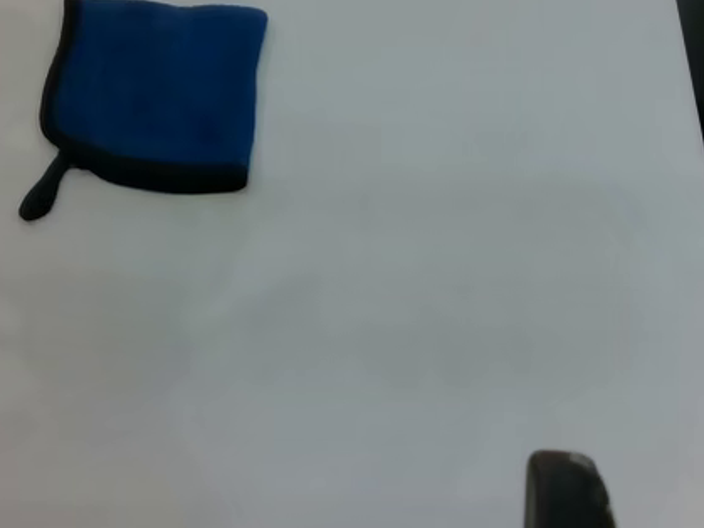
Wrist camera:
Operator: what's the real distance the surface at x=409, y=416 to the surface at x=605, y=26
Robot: 27.4cm
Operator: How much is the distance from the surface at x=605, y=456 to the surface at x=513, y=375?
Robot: 5.7cm
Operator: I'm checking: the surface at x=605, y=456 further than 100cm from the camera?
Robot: Nope
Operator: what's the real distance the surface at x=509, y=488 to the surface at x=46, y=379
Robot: 22.3cm
